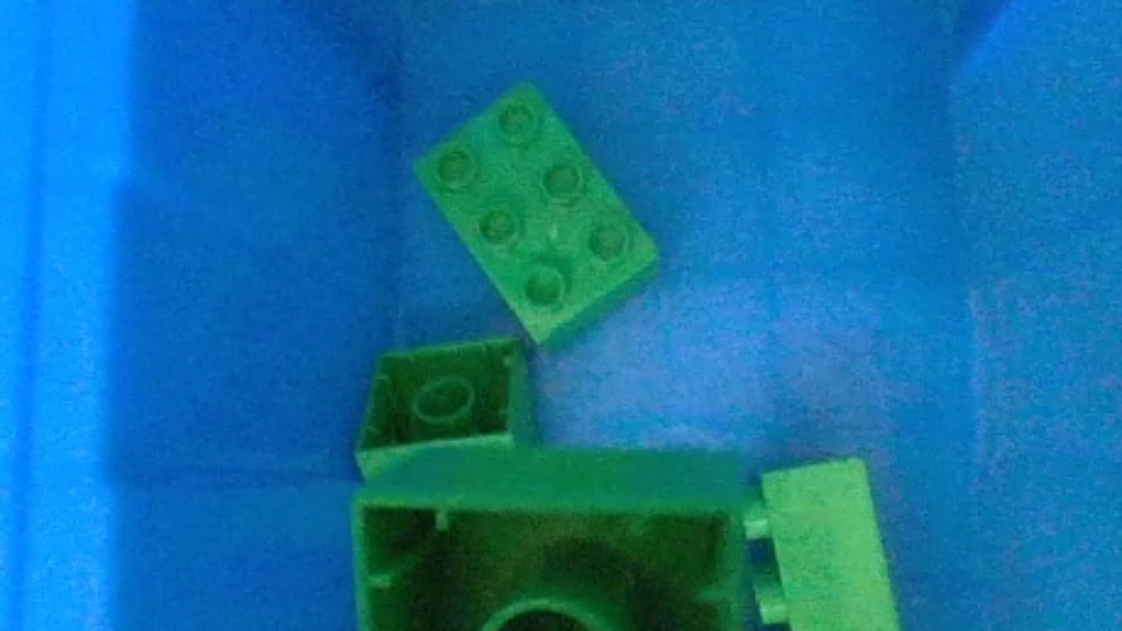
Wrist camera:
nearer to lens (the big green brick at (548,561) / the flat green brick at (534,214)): big green brick
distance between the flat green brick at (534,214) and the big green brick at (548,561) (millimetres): 113
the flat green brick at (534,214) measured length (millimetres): 49
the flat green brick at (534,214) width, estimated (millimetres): 31
